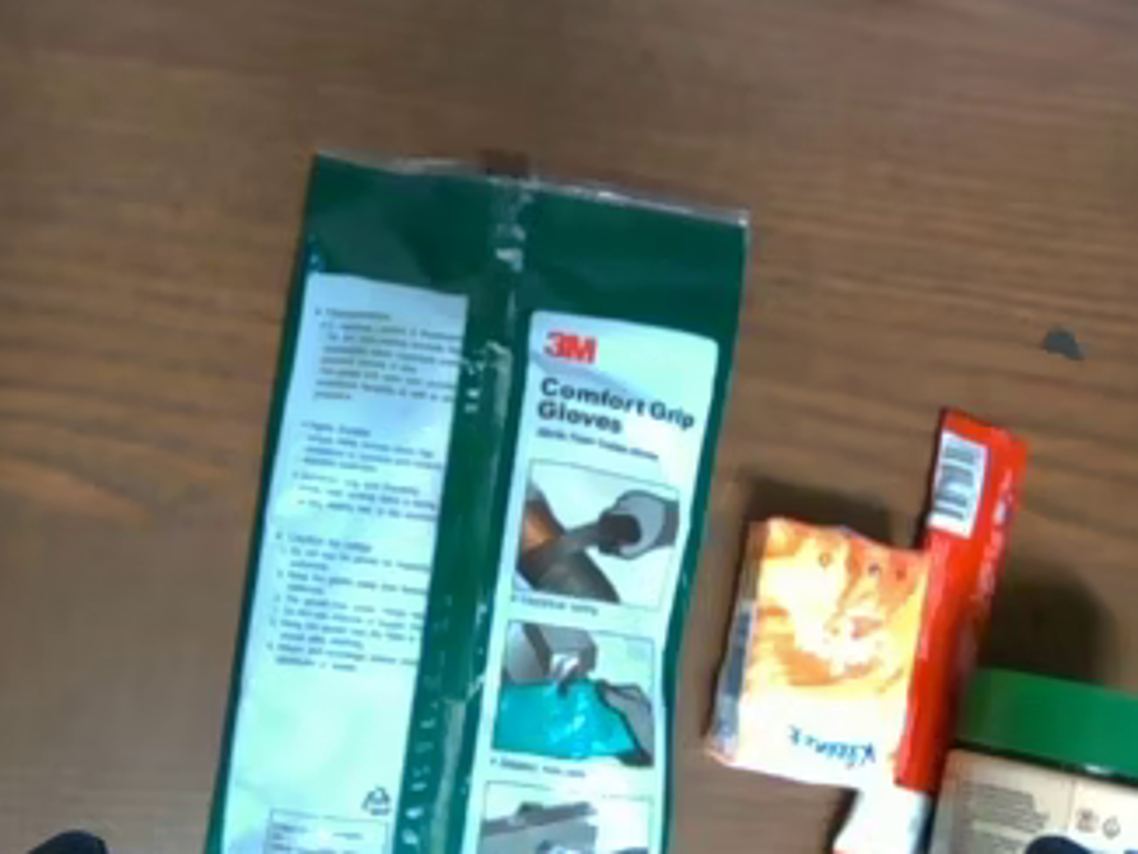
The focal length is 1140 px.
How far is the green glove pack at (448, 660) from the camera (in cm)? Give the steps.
Physical span: about 12.8 cm
Edge pixels: (241, 636), (672, 688)
Span in pixels = sqrt((672 - 241)^2 + (688 - 636)^2) = 434 px
Depth = focal length * physical span / span in pixels = 1140 * 12.8 / 434 = 33.6 cm
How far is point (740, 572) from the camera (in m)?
0.363
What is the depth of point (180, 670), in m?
0.334
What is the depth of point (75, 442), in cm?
33.6
